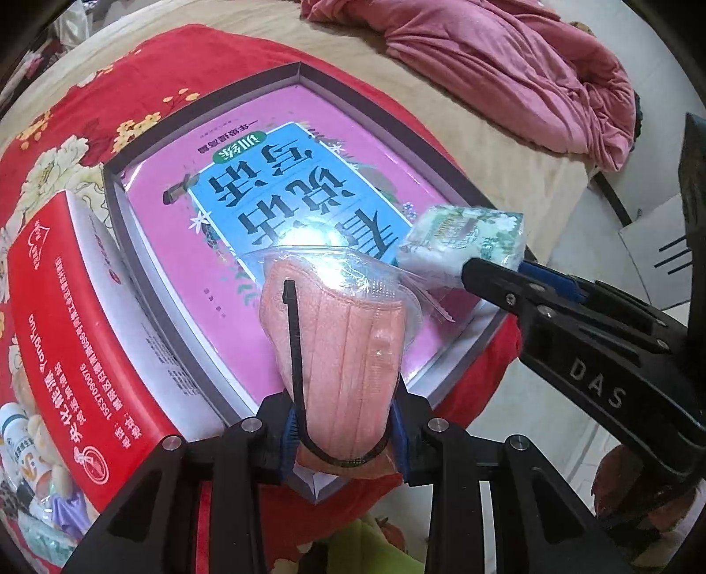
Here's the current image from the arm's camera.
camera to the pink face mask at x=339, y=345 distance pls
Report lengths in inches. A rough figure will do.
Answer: 4 in
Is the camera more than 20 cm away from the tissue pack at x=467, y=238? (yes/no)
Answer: no
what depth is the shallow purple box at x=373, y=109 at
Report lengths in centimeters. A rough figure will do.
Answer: 20 cm
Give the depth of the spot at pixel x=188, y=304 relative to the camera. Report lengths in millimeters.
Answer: 158 mm
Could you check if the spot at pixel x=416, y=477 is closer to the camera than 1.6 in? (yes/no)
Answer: no
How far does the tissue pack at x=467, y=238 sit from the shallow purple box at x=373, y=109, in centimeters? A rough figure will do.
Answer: 15 cm
